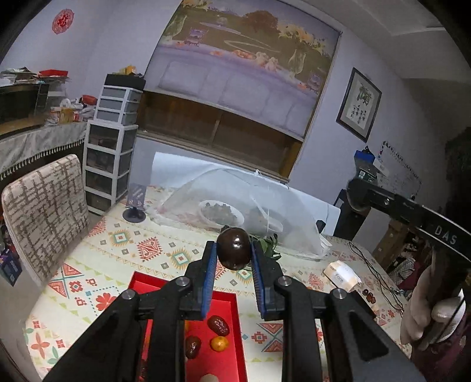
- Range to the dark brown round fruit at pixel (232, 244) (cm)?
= 11.1
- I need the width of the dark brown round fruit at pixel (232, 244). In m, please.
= 0.023
